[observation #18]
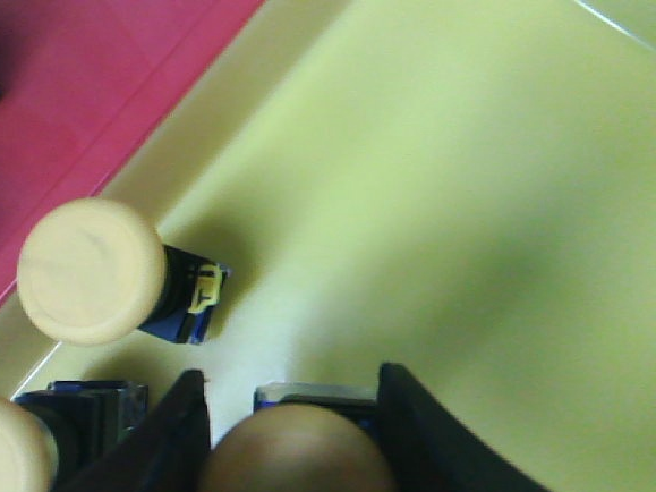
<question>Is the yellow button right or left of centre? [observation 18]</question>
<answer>left</answer>
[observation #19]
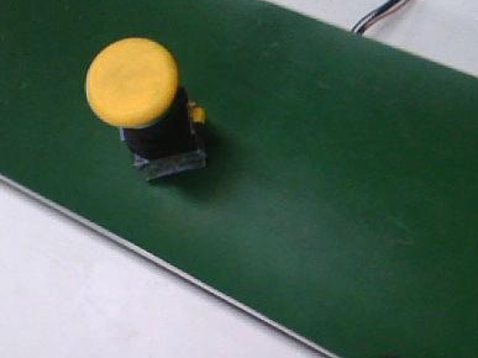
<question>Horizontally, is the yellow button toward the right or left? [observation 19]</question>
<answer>left</answer>
